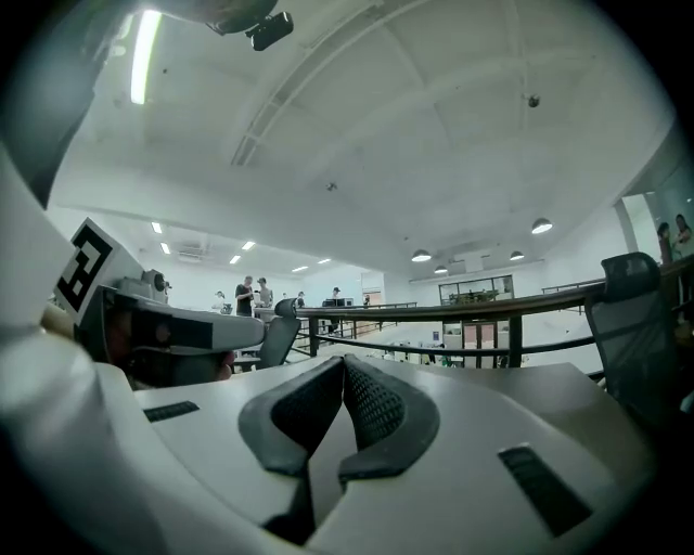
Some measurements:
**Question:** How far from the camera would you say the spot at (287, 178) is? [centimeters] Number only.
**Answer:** 299.9

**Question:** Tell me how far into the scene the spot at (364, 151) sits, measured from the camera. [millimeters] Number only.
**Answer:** 2557

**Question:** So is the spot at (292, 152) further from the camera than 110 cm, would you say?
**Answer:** yes

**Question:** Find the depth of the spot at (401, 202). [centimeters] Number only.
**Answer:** 387.6

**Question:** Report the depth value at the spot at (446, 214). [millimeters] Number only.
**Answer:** 4111

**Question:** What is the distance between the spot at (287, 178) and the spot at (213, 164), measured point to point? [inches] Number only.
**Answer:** 57.2

